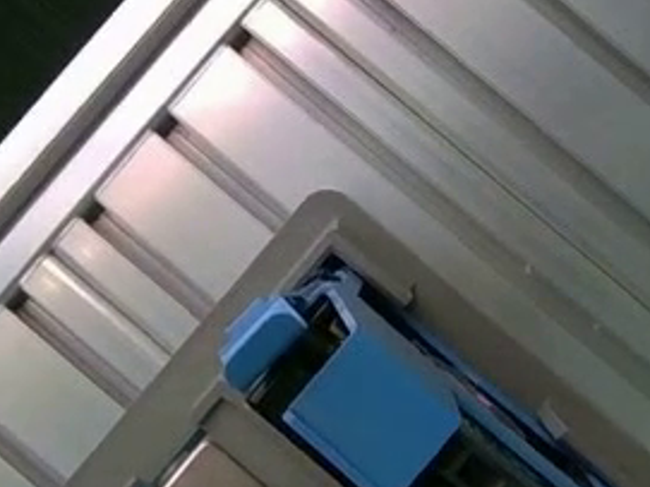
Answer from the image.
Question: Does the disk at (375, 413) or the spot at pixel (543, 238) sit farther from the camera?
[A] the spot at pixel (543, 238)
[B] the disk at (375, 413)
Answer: A

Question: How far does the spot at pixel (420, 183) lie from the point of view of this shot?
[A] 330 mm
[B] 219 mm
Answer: A

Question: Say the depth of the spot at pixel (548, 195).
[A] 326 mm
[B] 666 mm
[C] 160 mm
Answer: A

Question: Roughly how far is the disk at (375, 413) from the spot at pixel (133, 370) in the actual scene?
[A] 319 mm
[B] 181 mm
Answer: B

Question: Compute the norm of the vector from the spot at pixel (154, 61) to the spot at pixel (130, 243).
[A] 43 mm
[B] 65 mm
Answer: B

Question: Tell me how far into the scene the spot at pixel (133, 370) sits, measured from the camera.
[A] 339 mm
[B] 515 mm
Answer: A

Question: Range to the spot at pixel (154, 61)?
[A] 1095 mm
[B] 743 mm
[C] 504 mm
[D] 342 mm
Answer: D

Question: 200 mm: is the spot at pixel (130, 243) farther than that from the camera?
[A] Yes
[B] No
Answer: A

